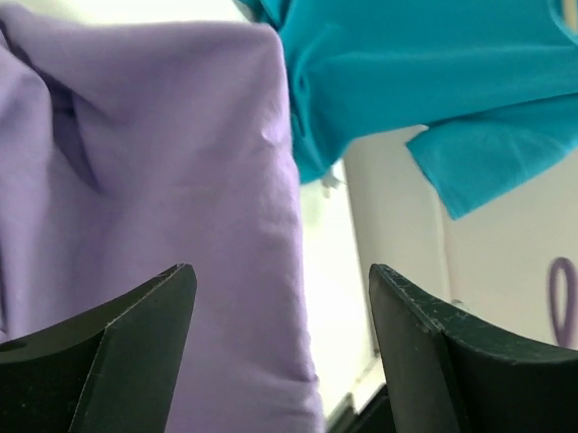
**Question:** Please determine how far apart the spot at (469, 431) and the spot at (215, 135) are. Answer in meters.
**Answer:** 0.179 meters

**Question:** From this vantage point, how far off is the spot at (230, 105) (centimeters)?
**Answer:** 20.8 centimeters

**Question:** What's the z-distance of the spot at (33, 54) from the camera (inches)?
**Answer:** 8.6 inches

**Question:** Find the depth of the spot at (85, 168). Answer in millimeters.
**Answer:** 242 millimeters

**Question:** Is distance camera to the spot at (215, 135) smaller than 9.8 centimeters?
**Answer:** no

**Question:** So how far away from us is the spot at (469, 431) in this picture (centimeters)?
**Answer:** 6.5 centimeters

